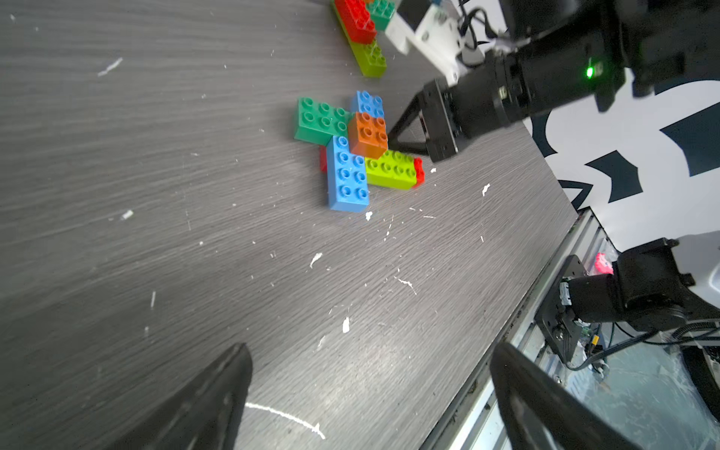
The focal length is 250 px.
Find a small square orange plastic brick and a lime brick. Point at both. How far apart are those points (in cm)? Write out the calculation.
Small square orange plastic brick: pixel (366, 128), depth ≈ 25.4 cm
Lime brick: pixel (391, 171), depth ≈ 28.0 cm
Gap across the image ≈ 4.5 cm
Depth gap = 28.0 − 25.4 = 2.6 cm
Distance = √(gap across the image² + depth gap²) = √(4.5² + 2.6²) = 5.2 cm
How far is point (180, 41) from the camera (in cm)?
23.7
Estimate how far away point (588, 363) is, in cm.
35.8
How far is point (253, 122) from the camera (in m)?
0.246
